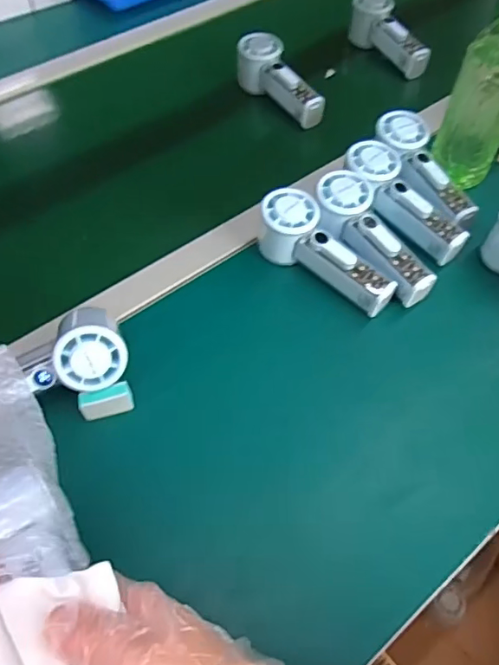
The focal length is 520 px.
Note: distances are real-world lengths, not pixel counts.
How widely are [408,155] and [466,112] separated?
68 mm

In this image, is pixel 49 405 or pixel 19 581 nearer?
pixel 19 581

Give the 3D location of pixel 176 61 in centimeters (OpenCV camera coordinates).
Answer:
(-10.7, -39.7, 76.7)

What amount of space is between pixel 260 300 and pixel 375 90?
0.442 m

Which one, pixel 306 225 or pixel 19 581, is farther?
pixel 306 225

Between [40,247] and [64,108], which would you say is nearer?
[40,247]

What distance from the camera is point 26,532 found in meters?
0.305

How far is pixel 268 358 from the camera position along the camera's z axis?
0.559 m

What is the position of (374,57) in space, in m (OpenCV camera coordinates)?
(0.190, -0.418, 0.798)

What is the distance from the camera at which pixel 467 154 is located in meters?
0.573

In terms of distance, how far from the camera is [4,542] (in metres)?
0.294

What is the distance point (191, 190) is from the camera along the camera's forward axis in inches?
26.11

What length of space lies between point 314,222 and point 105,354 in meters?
0.234

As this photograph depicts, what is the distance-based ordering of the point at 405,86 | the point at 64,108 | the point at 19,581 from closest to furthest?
1. the point at 19,581
2. the point at 64,108
3. the point at 405,86

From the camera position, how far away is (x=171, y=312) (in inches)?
21.15

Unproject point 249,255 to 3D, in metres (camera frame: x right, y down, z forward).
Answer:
(0.000, -0.082, 0.564)

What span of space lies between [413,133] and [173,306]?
32.3 cm

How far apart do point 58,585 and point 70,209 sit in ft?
1.384

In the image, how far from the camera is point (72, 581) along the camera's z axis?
289mm

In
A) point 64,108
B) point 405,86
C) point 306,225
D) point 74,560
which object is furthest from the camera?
point 405,86

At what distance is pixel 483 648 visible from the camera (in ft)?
3.110

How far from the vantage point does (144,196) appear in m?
0.639

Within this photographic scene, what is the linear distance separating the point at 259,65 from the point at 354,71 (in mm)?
182
